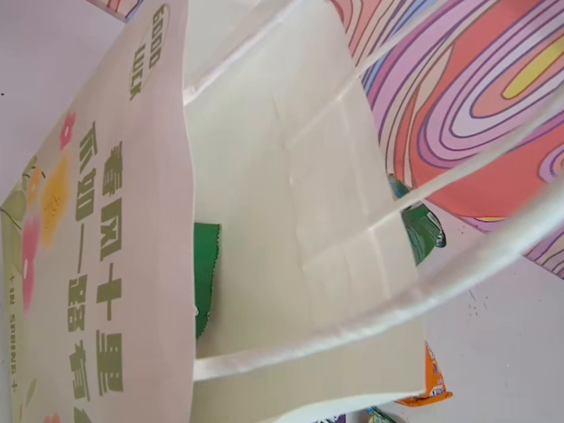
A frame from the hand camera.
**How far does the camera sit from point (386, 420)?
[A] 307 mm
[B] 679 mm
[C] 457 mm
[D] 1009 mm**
[C]

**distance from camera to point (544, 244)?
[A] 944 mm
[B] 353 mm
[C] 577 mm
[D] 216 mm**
[A]

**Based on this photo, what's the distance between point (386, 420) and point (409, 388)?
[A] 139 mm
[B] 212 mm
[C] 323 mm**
[C]

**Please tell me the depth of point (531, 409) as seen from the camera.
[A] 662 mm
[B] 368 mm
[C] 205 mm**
[A]

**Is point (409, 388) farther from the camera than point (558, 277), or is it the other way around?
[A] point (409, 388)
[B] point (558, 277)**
[B]

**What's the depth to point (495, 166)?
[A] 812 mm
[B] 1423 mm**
[A]

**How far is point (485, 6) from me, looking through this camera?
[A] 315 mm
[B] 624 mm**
[B]

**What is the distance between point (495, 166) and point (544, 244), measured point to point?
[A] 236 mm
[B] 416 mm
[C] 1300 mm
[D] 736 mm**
[A]

